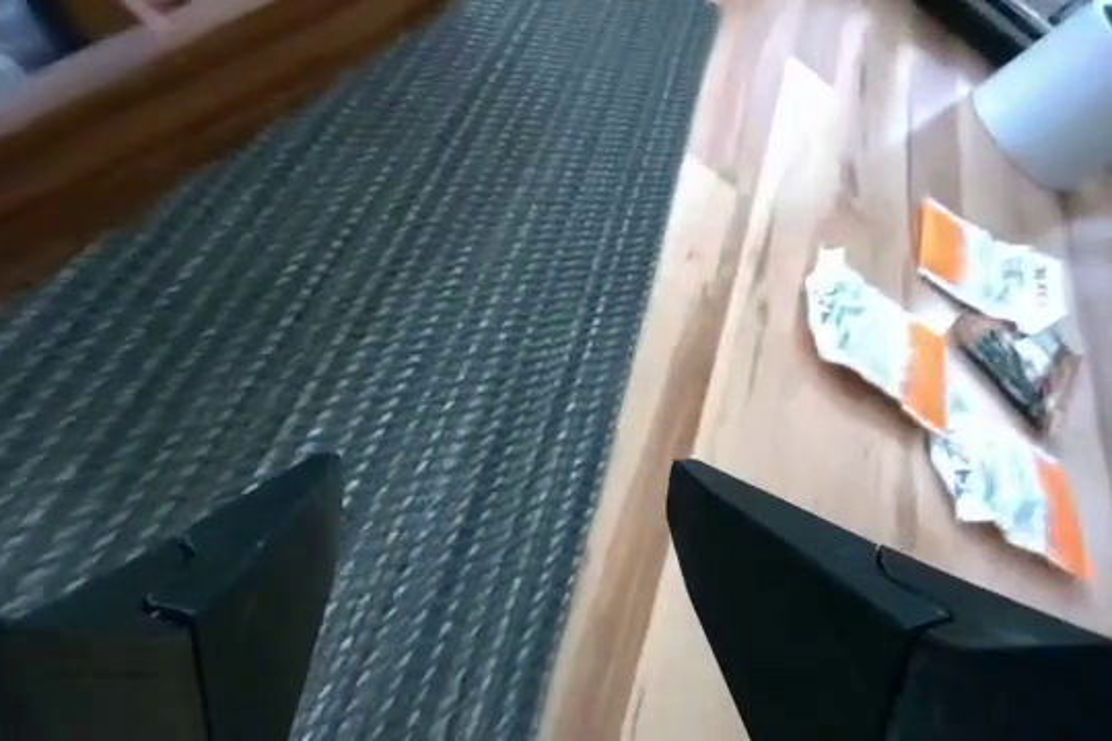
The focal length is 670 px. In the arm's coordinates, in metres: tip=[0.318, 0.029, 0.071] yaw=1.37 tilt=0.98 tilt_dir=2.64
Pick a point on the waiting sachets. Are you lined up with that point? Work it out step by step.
Waiting sachets: pixel (925, 377)
Spot straight below the gripper: (393, 590)
Gap right in the picture ≈ 0.234 m
Gap up in the picture ≈ 0.111 m
Picture right, in the arm's axes = (cos(yaw), sin(yaw)) = (cos(1.37), sin(1.37)) = (0.199, 0.980)
Picture up, in the arm's axes = (-sin(yaw), cos(yaw)) = (-0.980, 0.199)
Move = gap right * picture right + gap up * picture up = 0.234 * (0.199, 0.980) + 0.111 * (-0.980, 0.199) = (-0.062, 0.251) m
Target = tip + move = (0.318, 0.029) + (-0.062, 0.251) = (0.256, 0.280) m
Distance to move = sqrt((-0.062)^2 + 0.251^2) = 0.259 m
Lined up (within 0.02 m)? 0.259 >= 0.02, so no
